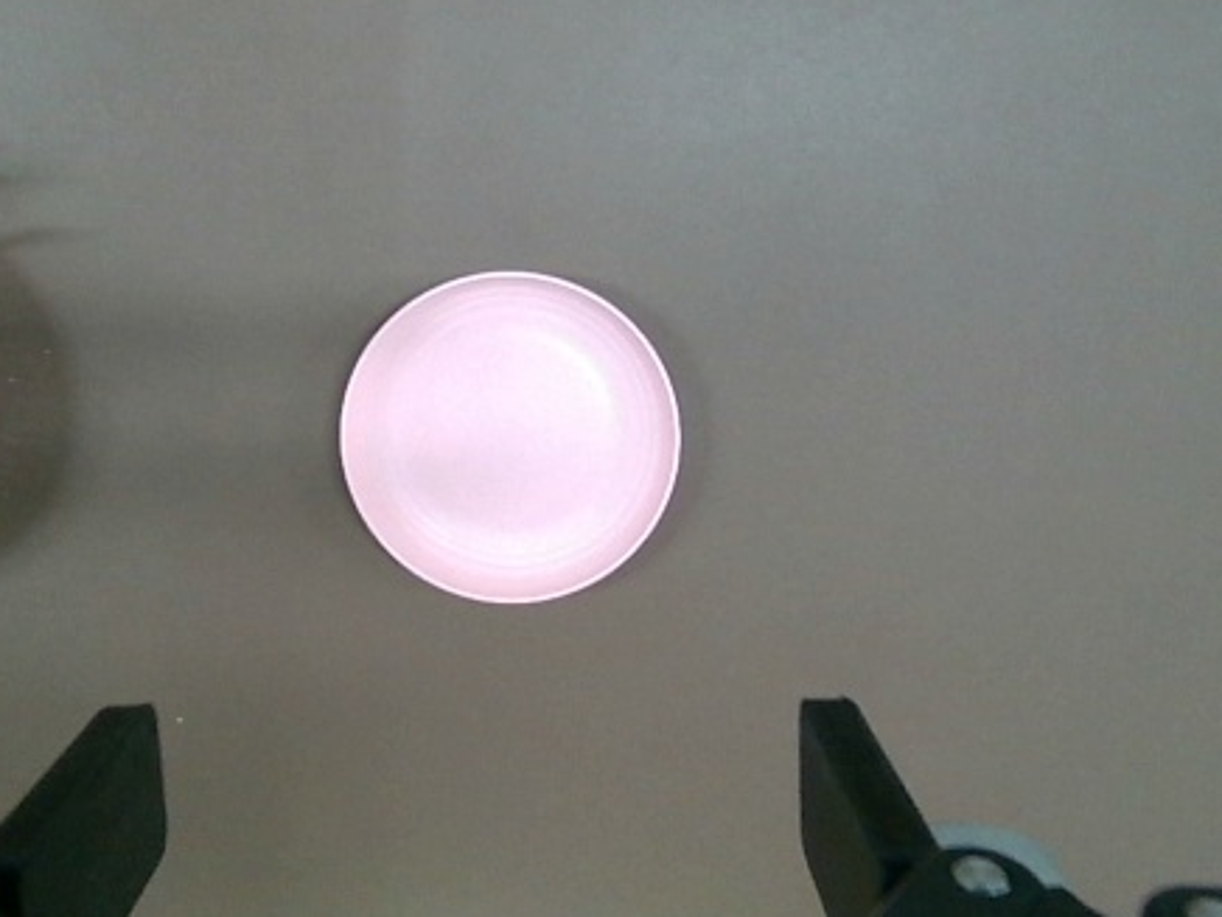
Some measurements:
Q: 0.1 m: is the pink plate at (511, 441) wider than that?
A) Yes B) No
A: A
